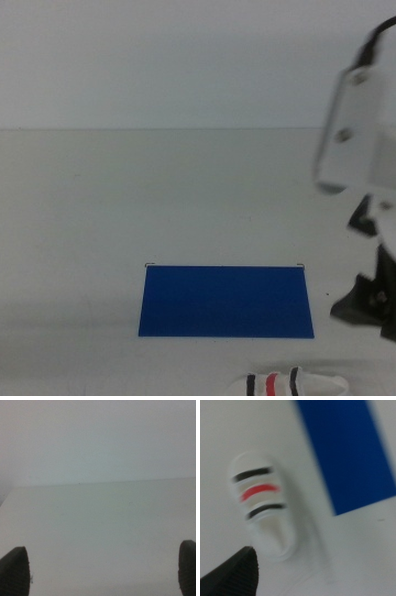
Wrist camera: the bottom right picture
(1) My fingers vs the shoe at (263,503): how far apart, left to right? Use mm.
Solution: left: 60 mm
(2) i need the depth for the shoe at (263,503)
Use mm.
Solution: 238 mm
